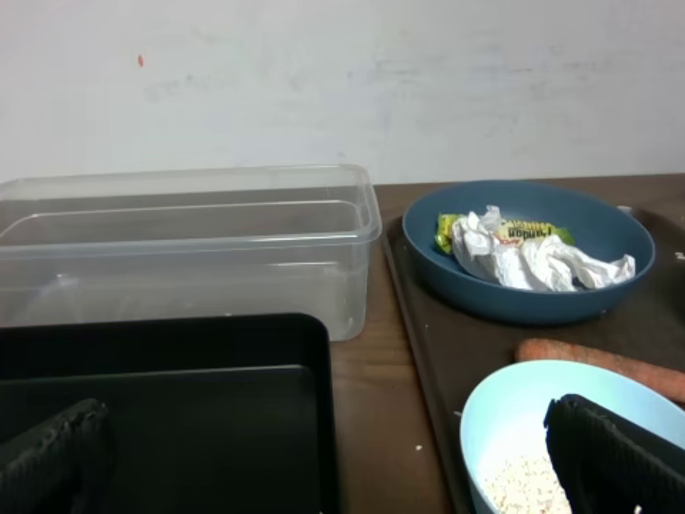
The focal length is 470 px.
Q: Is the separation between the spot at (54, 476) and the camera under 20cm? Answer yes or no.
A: Yes.
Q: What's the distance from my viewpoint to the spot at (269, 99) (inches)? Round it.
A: About 22in from the camera.
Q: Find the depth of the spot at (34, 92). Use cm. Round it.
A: Roughly 54cm from the viewpoint.
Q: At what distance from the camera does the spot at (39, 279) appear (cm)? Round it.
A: The camera is 30cm from the spot at (39, 279).
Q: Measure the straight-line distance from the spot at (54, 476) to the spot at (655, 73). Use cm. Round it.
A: I'd say 70cm.
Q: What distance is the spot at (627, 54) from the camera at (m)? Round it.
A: Approximately 0.55m.
